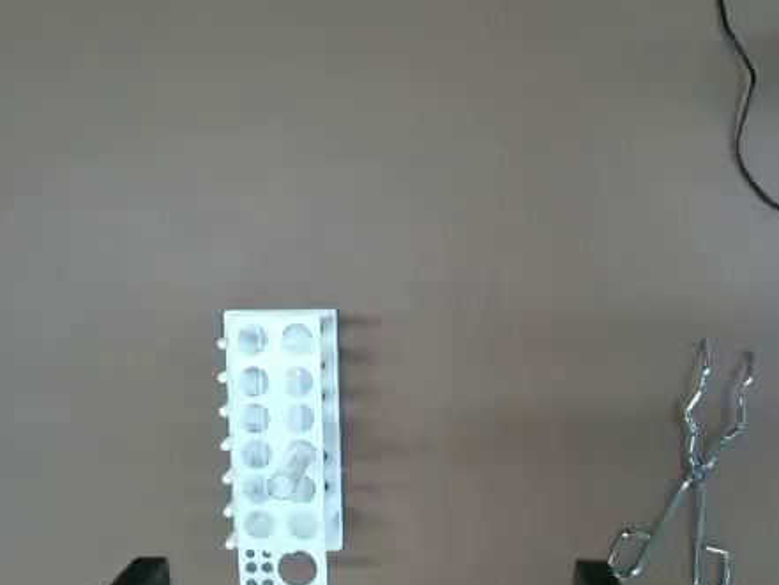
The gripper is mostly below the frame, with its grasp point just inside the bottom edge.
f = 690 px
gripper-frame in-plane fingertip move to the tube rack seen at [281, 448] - 9.9cm to the left; 7.3cm down
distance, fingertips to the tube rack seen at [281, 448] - 38.3cm
